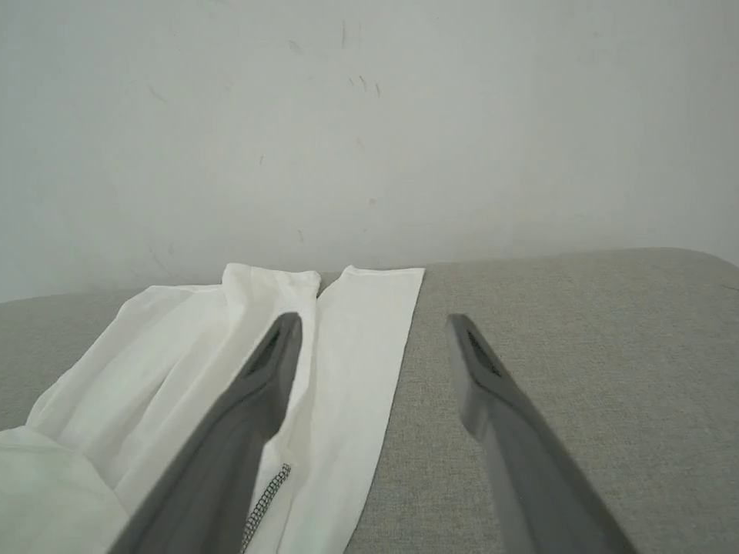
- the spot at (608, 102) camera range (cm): 48.5
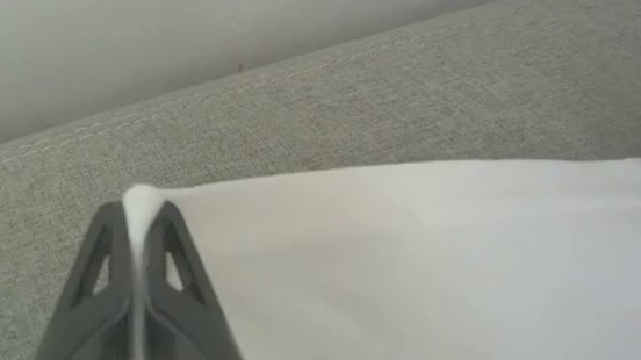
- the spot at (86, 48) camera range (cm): 28.2
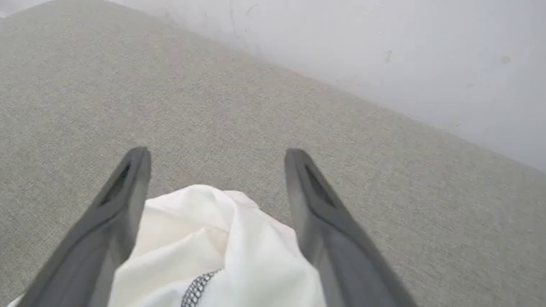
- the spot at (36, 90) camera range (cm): 32.8
